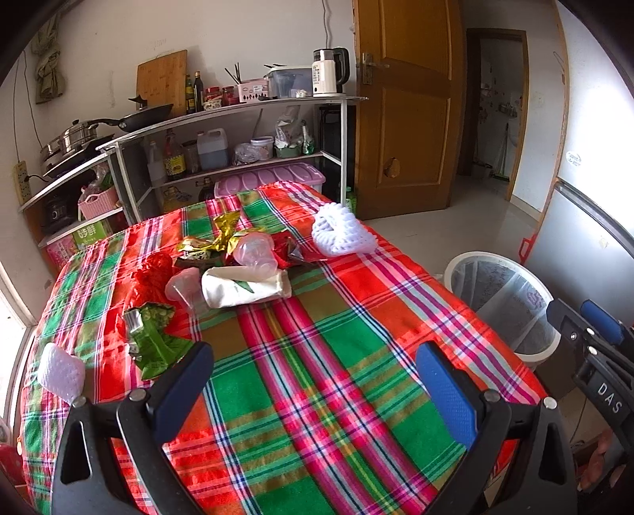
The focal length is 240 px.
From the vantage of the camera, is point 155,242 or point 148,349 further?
point 155,242

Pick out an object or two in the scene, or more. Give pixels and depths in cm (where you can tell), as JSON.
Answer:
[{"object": "cream tissue pack", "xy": [246, 287], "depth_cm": 20.2}, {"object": "white foam net", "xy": [340, 234]}, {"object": "metal shelf rack", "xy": [237, 105], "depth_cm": 74.3}, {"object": "plaid tablecloth", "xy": [325, 356], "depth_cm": 19.8}, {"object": "green wrapper", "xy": [152, 340], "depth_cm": 16.8}, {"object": "gold wrapper", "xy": [222, 237], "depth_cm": 30.6}]

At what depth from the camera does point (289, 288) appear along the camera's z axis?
246mm

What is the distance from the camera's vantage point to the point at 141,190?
2.999ft

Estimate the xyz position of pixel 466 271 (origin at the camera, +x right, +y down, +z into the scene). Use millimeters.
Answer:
(284, -1, 388)

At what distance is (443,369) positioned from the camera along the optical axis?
0.082 metres

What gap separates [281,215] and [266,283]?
0.717 feet

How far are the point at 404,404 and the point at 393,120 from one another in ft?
4.371

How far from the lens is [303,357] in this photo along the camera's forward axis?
0.198 meters

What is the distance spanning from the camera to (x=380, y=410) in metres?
0.158

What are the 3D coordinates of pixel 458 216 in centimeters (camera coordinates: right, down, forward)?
(104.0, -39.8, 149.8)

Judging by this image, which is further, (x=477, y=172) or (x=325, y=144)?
(x=477, y=172)

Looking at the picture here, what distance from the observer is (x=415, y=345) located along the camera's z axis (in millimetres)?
198

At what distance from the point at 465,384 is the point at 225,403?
0.168m

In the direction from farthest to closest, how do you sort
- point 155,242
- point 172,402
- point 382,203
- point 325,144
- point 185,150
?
point 382,203 > point 325,144 > point 185,150 > point 155,242 > point 172,402

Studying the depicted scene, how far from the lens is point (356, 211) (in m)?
1.351

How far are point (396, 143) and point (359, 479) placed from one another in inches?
55.40

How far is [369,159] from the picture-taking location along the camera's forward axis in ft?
3.873
